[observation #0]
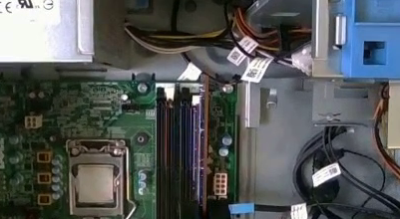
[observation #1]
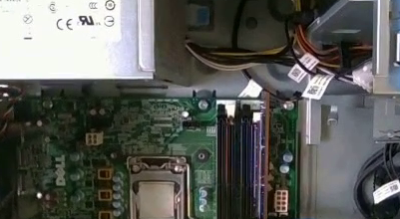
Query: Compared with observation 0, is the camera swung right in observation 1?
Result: No.
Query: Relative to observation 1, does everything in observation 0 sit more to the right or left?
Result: Left.
